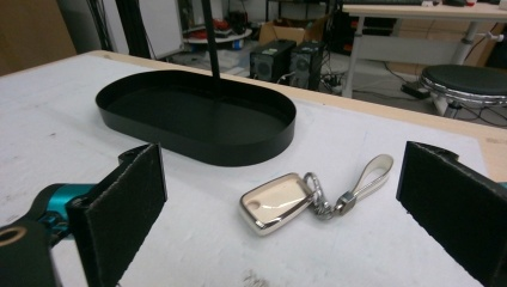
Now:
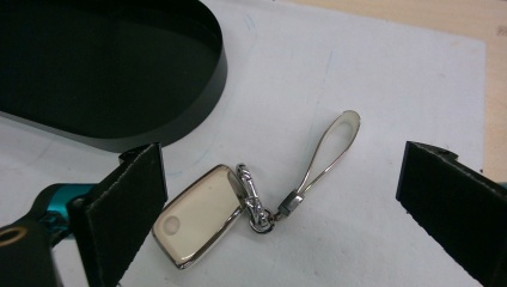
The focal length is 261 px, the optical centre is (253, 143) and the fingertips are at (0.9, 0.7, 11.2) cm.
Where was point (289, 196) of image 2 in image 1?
[345, 194]
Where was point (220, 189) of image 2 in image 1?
[291, 187]
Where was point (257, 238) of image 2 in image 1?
[319, 226]
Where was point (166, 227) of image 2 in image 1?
[250, 203]
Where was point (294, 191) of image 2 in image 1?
[348, 192]
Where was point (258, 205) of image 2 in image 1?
[322, 196]
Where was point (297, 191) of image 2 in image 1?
[351, 192]
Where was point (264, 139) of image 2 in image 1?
[321, 169]
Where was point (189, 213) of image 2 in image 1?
[267, 198]
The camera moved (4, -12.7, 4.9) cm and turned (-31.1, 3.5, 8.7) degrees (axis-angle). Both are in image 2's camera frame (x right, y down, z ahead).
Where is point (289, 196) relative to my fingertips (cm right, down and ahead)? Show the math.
Same point in image 1: (345, 194)
Lens distortion: small
Without the rotation = (345, 194) rotated by (31.1, -3.5, -8.7) degrees = (328, 34)
Parallax in y = 34 - 196 = -162 px
Pixels from centre = 34 - 143 = -109 px
Depth = (focal length * move down - pixels from centre * move ahead) / parallax = (261 * (-12.7) - (-109) * 4.9) / (-162) = (-3314.7 - (-534.1)) / (-162) = -2780.6 / (-162) = 17.2 cm
Right of the camera = (x - centre x) * depth / focal length = (289 - 253) * 17.2 / 261 = 2.4 cm
Down from the camera = (y - centre y) * depth / focal length = (196 - 143) * 17.2 / 261 = 3.5 cm
Offset = (right, down, depth) - fingertips = (2.4, 3.5, 17.2) - (0.9, 0.7, 11.2) = (1.5, 2.8, 6.0) cm
Is that point where the fingertips would close? no
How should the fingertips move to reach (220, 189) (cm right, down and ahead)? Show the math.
Same point in image 1: (291, 187)
Lens distortion: small
Without the rotation = (291, 187) rotated by (31.1, -3.5, -8.7) degrees = (272, 35)
Parallax in y = 35 - 189 = -154 px
Pixels from centre = 35 - 143 = -108 px
Depth = (focal length * move down - pixels from centre * move ahead) / parallax = (261 * (-12.7) - (-108) * 4.9) / (-154) = (-3314.7 - (-529.2)) / (-154) = -2785.5 / (-154) = 18.1 cm
Right of the camera = (x - centre x) * depth / focal length = (220 - 253) * 18.1 / 261 = -2.3 cm
Down from the camera = (y - centre y) * depth / focal length = (189 - 143) * 18.1 / 261 = 3.2 cm
Offset = (right, down, depth) - fingertips = (-2.3, 3.2, 18.1) - (0.9, 0.7, 11.2) = (-3.2, 2.5, 6.9) cm
Is that point where the fingertips would close? no
